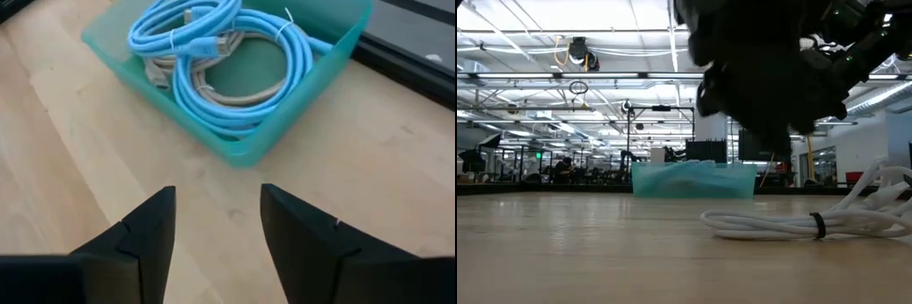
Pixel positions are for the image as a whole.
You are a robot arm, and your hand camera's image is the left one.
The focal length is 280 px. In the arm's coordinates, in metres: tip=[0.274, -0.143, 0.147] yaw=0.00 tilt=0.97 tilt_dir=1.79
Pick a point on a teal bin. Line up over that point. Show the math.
Teal bin: at (307, 87)
Going straight down, the gripper lands at: (257, 266)
Error right in the picture ≈ 0.062 m
Error up in the picture ≈ 0.131 m
Picture right, in the arm's axes = (cos(yaw), sin(yaw)) = (cos(0.00), sin(0.00)) = (1.000, 0.000)
Picture up, in the arm's axes = (-sin(yaw), cos(yaw)) = (0.000, 1.000)
Move = error right × picture right + error up × picture up = 0.062 × (1.000, 0.000) + 0.131 × (0.000, 1.000) = (0.062, 0.131) m
Target = tip + move = (0.274, -0.143) + (0.062, 0.131) = (0.336, -0.012) m
Distance to move = √(0.062² + 0.131²) = 0.145 m
Lined up to begin with (within 0.02 m)? 0.145 ≥ 0.02, so no
